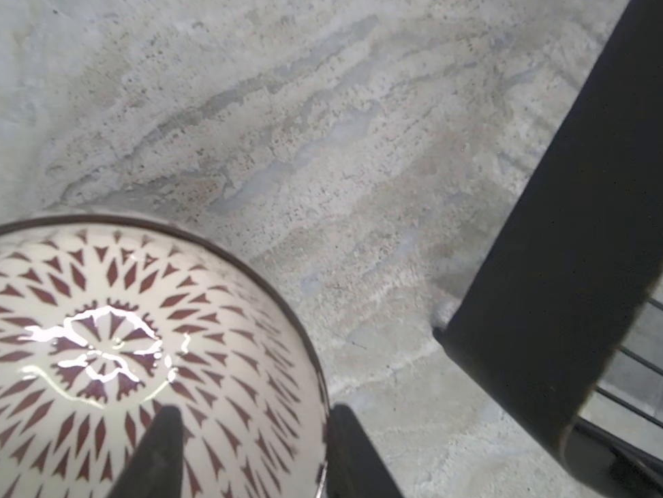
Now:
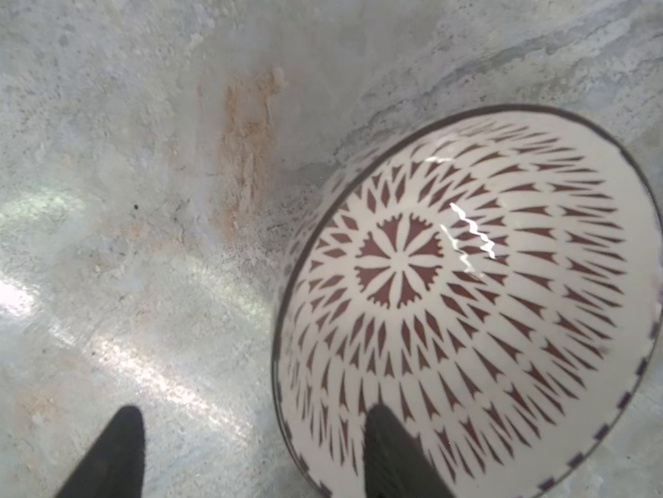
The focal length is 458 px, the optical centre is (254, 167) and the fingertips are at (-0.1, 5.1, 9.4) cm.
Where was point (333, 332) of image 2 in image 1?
[27, 443]
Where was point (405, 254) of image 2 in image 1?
[113, 342]
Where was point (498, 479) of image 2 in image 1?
out of view
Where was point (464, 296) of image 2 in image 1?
[191, 379]
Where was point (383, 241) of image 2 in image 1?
[81, 333]
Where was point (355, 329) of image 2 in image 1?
[62, 432]
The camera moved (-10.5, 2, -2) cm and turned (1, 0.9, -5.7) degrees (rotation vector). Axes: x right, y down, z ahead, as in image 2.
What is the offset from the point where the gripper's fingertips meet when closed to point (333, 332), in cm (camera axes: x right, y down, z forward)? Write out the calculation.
Match in image 1: (27, 443)
Lens distortion: small
With the camera's turn undone = (27, 443) rotated by (-1, -0.9, 5.7) degrees = (-12, 432)
Parallax in x = -12 − 333 = -345 px
Pixels from centre = -12 − 254 = -266 px
Depth = (focal length × move right − pixels from centre × move ahead) / parallax = (458 × (-10.5) − (-266) × (-2)) / (-345) = (-4809 − 532) / (-345) = -5341 / (-345) = 15.5 cm
Right of the camera ≈ 2.7 cm
Down from the camera ≈ 5.2 cm
From the fingertips = (right, down, depth) − fingertips = (2.7, 5.2, 15.5) − (-0.1, 5.1, 9.4) = (2.8, 0.1, 6.1) cm
Is that point where the fingertips would close? no
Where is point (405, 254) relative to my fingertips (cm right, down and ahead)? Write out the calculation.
Match in image 1: (113, 342)
Lens distortion: small
With the camera's turn undone = (113, 342) rotated by (-1, -0.9, 5.7) degrees = (87, 337)
Parallax in x = 87 − 405 = -318 px
Pixels from centre = 87 − 254 = -167 px
Depth = (focal length × move right − pixels from centre × move ahead) / parallax = (458 × (-10.5) − (-167) × (-2)) / (-318) = (-4809 − 334) / (-318) = -5143 / (-318) = 16.2 cm
Right of the camera ≈ 5.3 cm
Down from the camera ≈ 2.9 cm
From the fingertips = (right, down, depth) − fingertips = (5.3, 2.9, 16.2) − (-0.1, 5.1, 9.4) = (5.4, -2.2, 6.8) cm
Is that point where the fingertips would close? no
